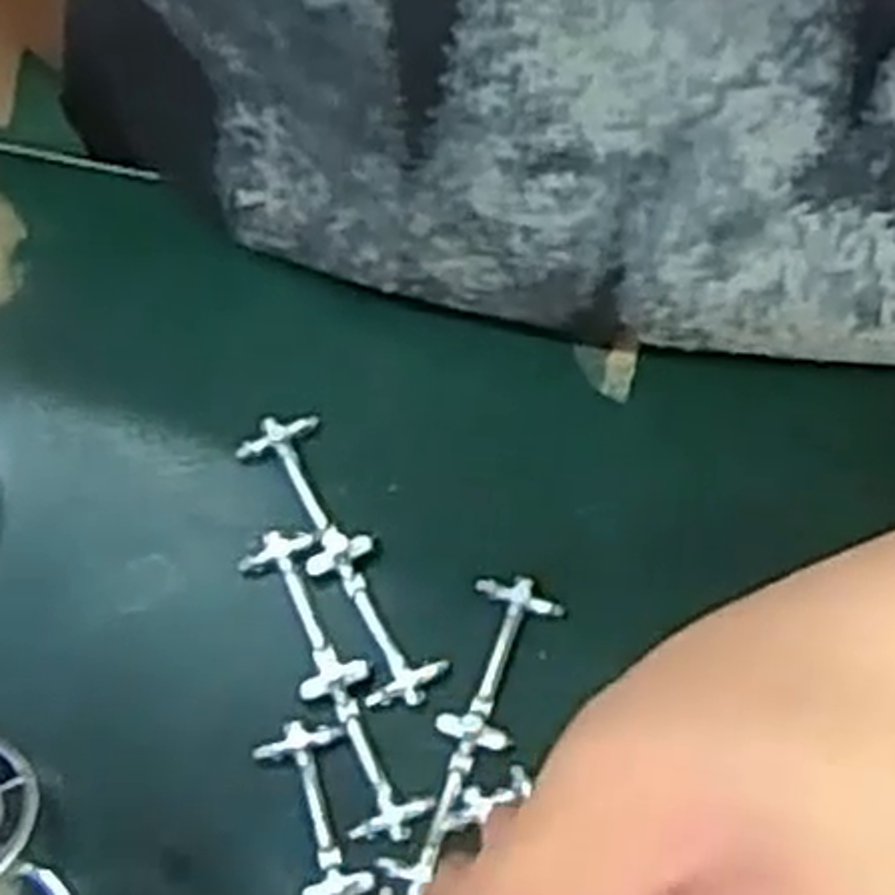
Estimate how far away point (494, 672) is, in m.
0.307
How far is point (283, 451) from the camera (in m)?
0.317
